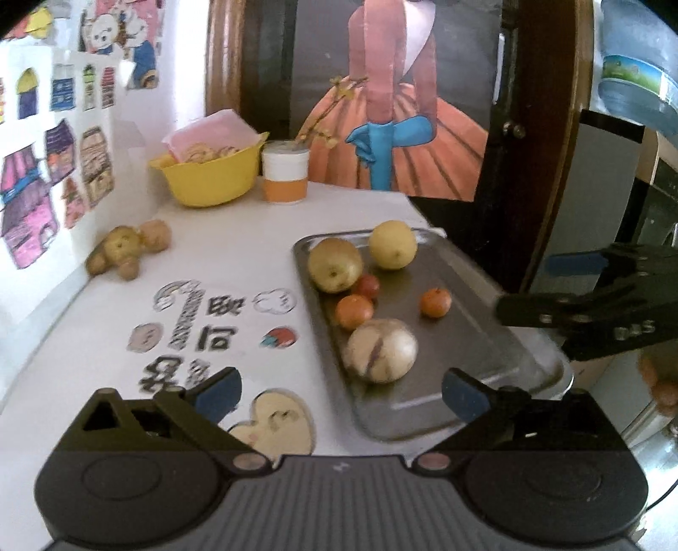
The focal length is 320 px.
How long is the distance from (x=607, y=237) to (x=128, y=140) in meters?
0.988

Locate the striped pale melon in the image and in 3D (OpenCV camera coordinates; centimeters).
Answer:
[380, 351], at (2.7, 4.0, 21.1)

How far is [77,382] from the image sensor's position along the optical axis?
188mm

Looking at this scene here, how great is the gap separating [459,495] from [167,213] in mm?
585

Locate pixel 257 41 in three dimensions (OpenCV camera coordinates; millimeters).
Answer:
(-225, -668, 615)

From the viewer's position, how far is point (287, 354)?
0.819ft

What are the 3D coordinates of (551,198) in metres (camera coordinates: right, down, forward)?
(0.603, -0.272, 0.726)

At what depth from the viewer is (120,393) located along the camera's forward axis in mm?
192

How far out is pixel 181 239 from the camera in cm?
40.9

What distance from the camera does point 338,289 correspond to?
30.5 cm

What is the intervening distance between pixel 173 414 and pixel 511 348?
0.273m

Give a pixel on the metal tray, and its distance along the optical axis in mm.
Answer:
(487, 339), 269 mm

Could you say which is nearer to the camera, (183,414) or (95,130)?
(183,414)

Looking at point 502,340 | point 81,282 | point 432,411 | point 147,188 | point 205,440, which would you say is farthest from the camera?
point 147,188

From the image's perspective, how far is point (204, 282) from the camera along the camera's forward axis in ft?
1.071

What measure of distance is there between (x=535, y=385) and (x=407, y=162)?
794mm

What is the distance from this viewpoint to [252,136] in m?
0.511

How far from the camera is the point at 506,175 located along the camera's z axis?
89.0 centimetres

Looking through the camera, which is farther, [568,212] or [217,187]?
[568,212]
